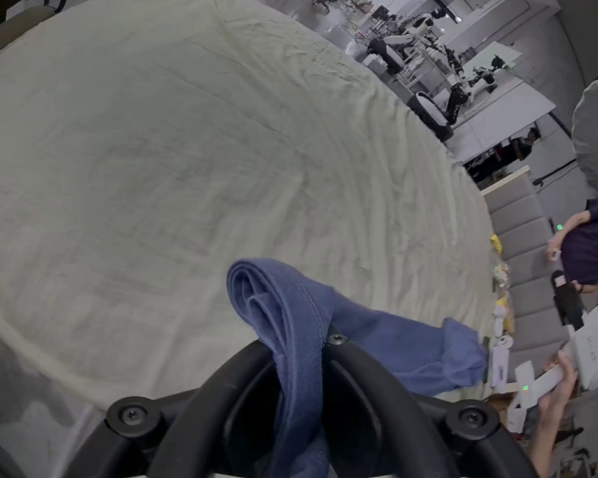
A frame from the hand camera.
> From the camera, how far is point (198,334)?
19.0 cm.
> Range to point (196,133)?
25.5 cm.
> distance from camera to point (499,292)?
75.3 cm.
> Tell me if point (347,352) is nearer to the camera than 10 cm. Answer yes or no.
Yes.
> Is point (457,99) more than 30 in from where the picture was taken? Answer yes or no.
Yes.
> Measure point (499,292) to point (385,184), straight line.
87.0 cm.
